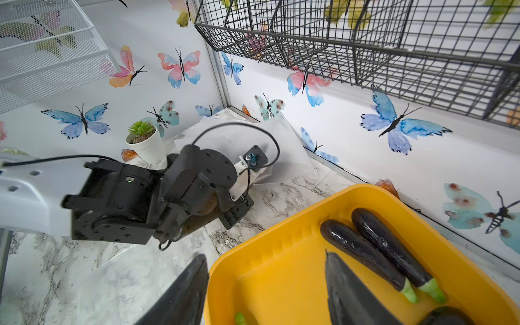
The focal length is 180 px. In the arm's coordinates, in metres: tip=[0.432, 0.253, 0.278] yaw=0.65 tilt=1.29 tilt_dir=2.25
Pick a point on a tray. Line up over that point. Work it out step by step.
Tray: pixel (280, 280)
Spot straight below the gripper: below the image
Offset right in the image ~ 0.006 m
Offset up in the image ~ 0.067 m
Image right, in the arm's axes = (cos(yaw), sin(yaw)) = (cos(0.65), sin(0.65)) = (0.796, 0.605)
Image up, in the arm's axes = (-sin(yaw), cos(yaw)) = (-0.605, 0.796)
Move = offset right * image right + offset up * image up = 0.006 * (0.796, 0.605) + 0.067 * (-0.605, 0.796) = (-0.036, 0.057) m
New position = tip + move = (0.432, 0.253) + (-0.036, 0.057) = (0.396, 0.310) m
Length of the move = sqrt((-0.036)**2 + 0.057**2) = 0.067 m
Already lined up (within 0.02 m)? 0.067 >= 0.02, so no
